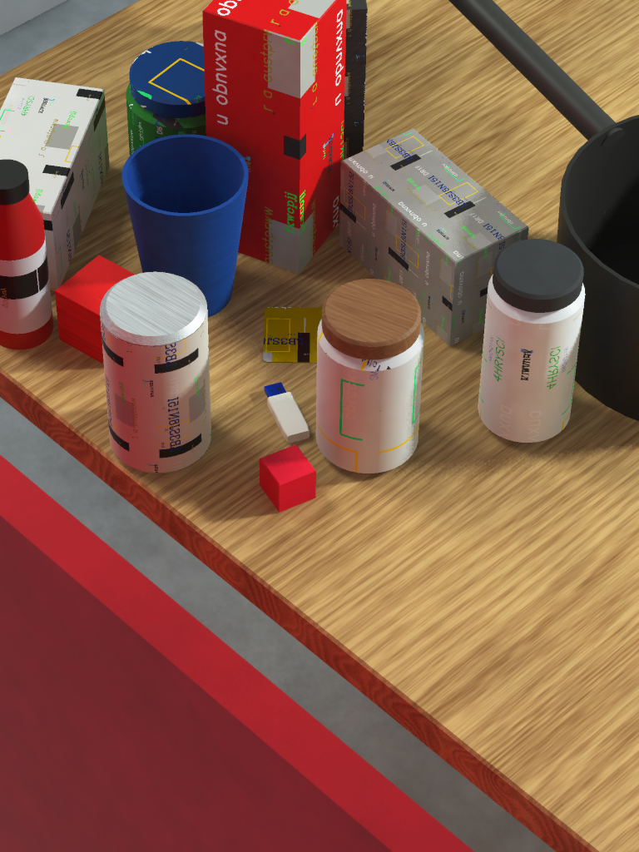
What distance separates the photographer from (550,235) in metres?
1.690

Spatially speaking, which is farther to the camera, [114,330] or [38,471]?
[38,471]

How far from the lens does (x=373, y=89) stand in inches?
71.04

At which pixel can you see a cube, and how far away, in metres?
(287, 478), 1.488 metres

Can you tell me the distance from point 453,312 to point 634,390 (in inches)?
5.27

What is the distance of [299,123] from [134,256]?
178 millimetres

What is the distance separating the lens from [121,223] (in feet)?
5.559

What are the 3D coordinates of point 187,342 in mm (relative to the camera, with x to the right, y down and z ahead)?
(-80, -51, 1448)

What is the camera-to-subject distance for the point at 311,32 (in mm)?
1526

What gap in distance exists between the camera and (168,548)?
2.539 meters

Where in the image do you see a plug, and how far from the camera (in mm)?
(286, 413), 1553 mm

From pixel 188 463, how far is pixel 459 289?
218 mm

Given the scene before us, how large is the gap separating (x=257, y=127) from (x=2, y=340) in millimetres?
223

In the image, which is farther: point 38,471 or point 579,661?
point 38,471

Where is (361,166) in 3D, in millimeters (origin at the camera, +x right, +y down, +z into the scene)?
(29, -177, 1621)

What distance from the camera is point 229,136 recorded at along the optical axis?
1601 mm

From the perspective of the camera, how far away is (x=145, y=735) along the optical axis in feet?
2.990

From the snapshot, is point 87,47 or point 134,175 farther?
point 87,47

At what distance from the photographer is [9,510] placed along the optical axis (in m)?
0.908
